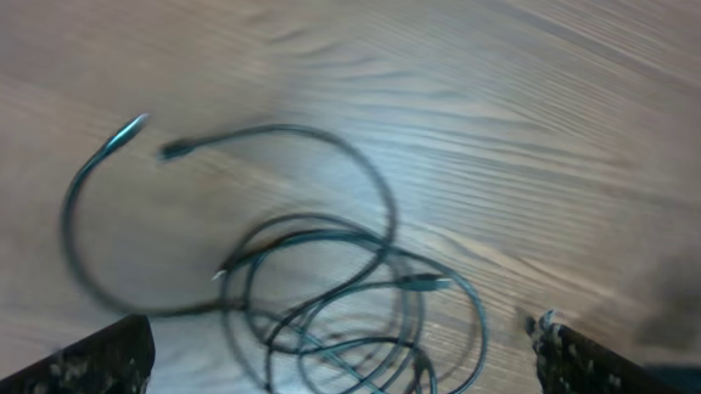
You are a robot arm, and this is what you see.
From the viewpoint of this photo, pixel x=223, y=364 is 327 millimetres away.
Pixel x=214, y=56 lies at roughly 317 millimetres from the camera.
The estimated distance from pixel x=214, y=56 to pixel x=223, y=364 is 252 millimetres.
